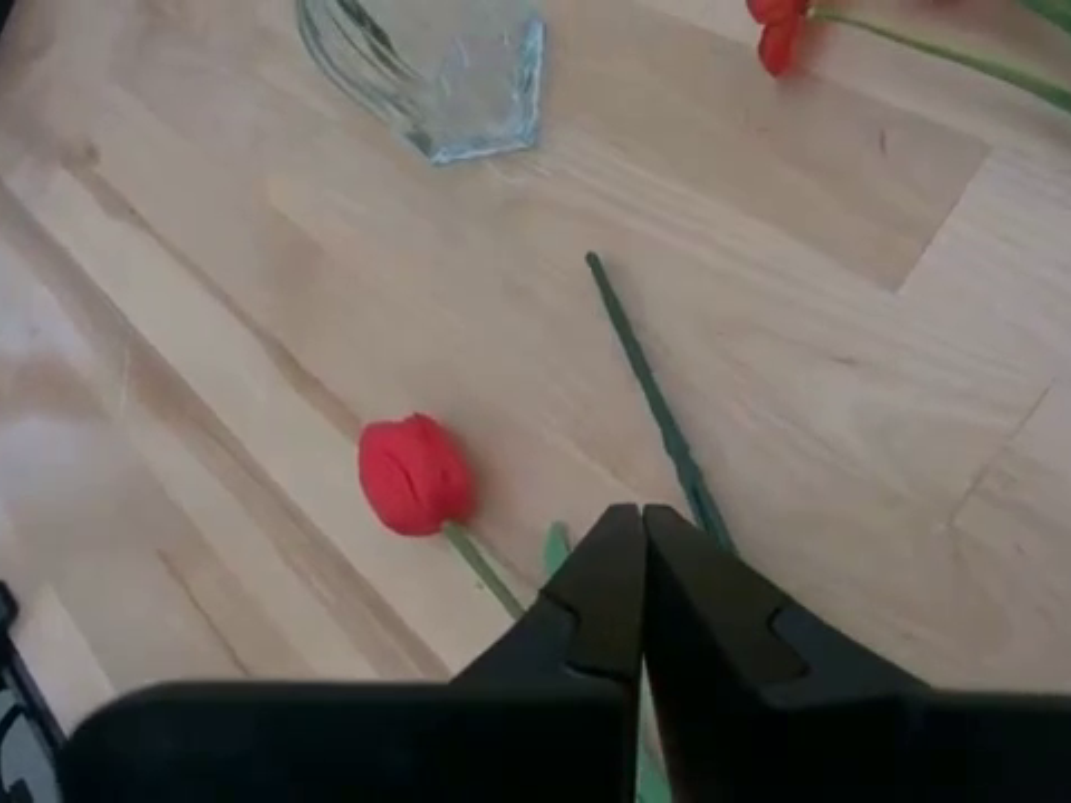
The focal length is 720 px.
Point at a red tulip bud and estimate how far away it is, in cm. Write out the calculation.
Position in the image: (418, 478)
Edge pixels: (397, 422), (434, 532)
Apparent span = sqrt((434 - 397)^2 + (532 - 422)^2) = 116 px
Real span: about 4.0 cm
Distance from the camera = focal length * real span / apparent span = 720 * 4.0 / 116 = 24.8 cm
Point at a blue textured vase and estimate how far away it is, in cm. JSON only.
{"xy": [436, 59], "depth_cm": 29.2}
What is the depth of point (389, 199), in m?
0.30
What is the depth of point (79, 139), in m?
0.41
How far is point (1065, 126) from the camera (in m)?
0.19
